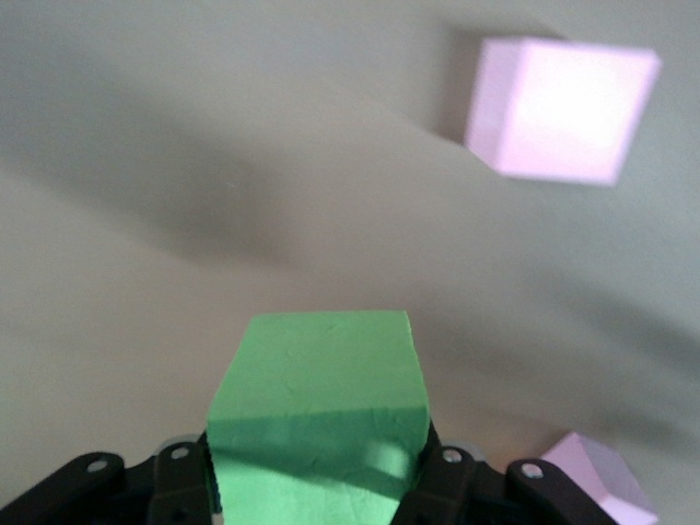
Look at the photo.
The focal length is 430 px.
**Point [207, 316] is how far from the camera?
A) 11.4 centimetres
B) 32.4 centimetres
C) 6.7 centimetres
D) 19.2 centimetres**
B

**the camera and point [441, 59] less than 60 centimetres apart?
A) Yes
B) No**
A

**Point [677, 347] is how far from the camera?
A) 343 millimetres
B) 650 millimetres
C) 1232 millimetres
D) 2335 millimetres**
A

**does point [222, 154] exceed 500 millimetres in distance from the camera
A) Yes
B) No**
B

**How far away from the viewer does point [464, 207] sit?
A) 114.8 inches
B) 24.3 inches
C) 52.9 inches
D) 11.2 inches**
D

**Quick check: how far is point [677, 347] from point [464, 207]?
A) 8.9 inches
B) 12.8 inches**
A

